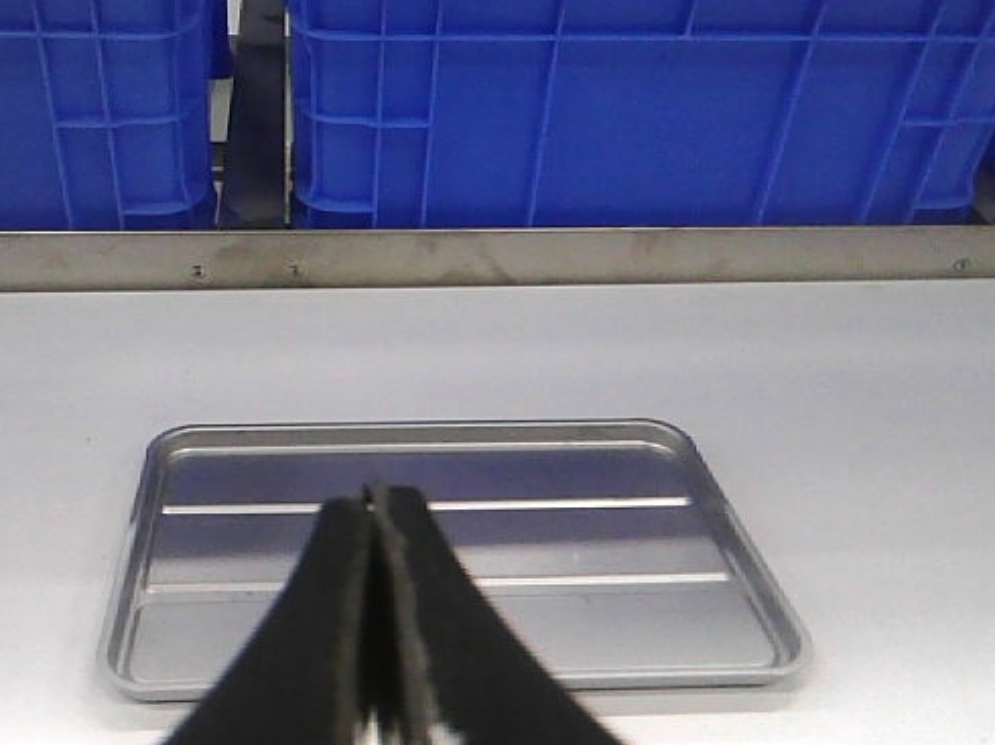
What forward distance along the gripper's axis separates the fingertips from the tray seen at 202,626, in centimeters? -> Around 18.8 cm to go.
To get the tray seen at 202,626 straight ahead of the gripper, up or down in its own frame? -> Go down.
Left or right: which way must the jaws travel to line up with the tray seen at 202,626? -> I'm going with left.
